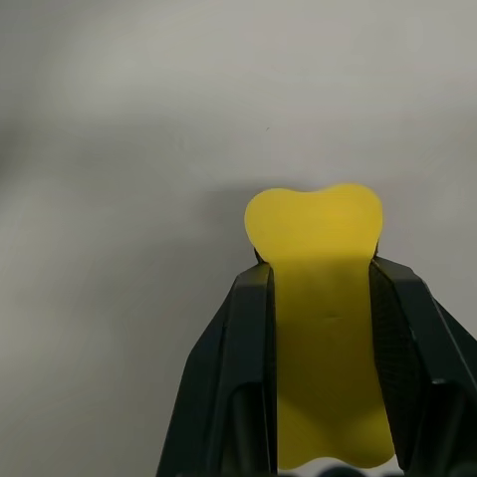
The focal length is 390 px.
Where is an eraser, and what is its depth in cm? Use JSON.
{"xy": [318, 229], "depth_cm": 9.5}
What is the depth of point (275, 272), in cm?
9.1
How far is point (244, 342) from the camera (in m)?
0.066
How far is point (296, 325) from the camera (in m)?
0.089
